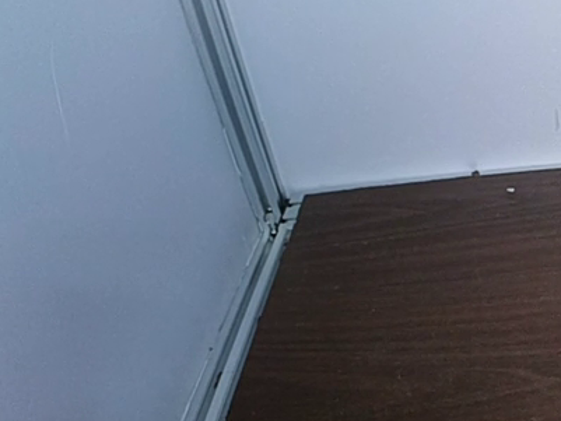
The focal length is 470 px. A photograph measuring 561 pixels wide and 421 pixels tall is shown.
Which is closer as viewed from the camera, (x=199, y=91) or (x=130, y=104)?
(x=130, y=104)

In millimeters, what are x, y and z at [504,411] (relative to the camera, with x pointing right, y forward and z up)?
(119, 218, -109)

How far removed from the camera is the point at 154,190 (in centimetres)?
34.0

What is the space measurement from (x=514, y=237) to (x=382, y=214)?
0.122 m

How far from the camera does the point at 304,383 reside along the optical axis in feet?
0.920

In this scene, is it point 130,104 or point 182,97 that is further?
point 182,97

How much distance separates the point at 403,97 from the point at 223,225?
0.699ft

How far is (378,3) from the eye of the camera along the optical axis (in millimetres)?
401

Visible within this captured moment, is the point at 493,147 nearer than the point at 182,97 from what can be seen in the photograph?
No

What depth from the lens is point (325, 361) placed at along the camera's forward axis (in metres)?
0.291

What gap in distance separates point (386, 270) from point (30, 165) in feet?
0.841

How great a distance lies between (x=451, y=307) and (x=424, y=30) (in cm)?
25.8

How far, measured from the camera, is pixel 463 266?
32.7cm

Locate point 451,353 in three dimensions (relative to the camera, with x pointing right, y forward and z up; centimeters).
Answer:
(10.3, 26.4, -8.7)

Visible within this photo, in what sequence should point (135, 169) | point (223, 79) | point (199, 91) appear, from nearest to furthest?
point (135, 169) < point (199, 91) < point (223, 79)

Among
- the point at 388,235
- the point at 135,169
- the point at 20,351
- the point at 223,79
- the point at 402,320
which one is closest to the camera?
the point at 20,351

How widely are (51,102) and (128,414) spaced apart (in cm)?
19.1

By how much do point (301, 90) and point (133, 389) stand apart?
322 mm

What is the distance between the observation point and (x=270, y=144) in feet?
1.659

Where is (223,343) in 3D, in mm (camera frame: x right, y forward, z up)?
(-45, 350, -101)

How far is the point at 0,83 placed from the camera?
0.214 meters

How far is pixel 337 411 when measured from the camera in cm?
25.4

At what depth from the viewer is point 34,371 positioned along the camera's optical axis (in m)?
0.209
